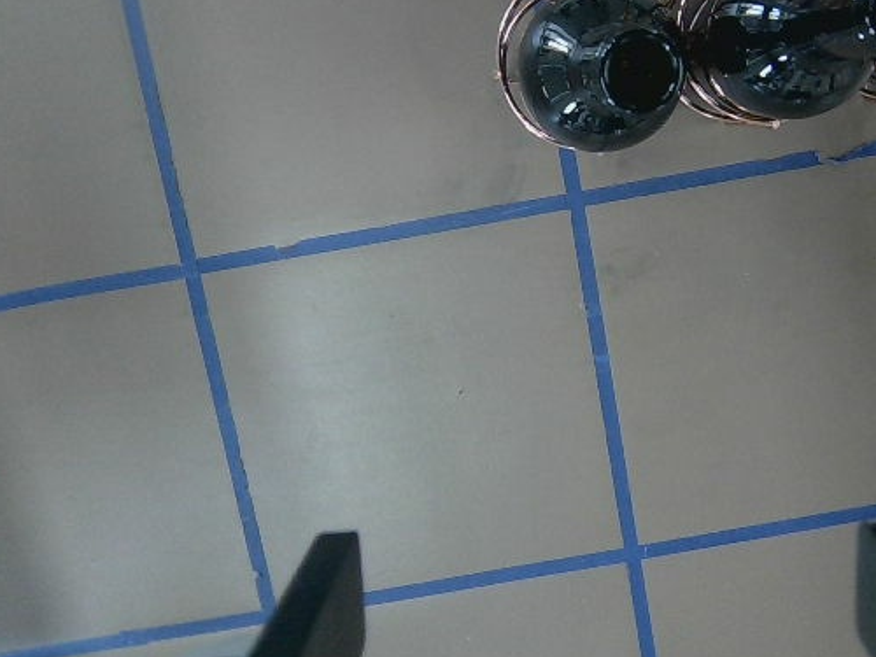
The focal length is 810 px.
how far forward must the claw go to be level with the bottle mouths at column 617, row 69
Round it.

10 centimetres along the approach axis.

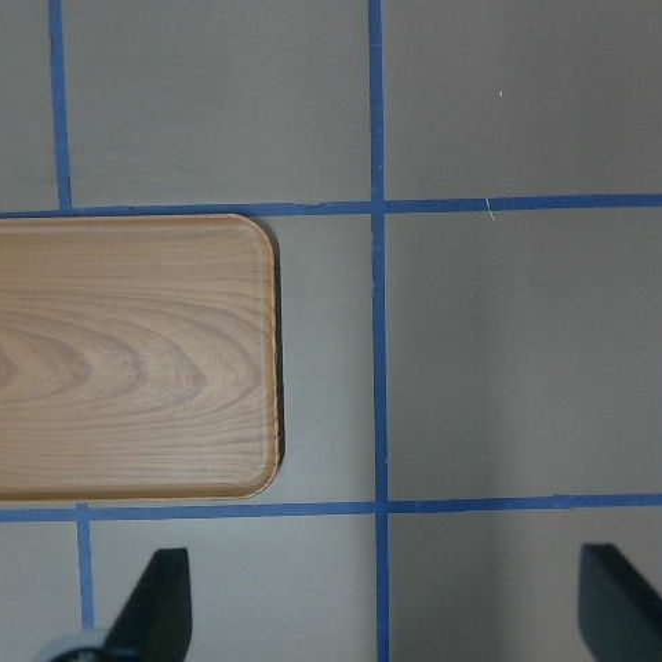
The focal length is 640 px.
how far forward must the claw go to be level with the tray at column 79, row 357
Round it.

35 centimetres along the approach axis.

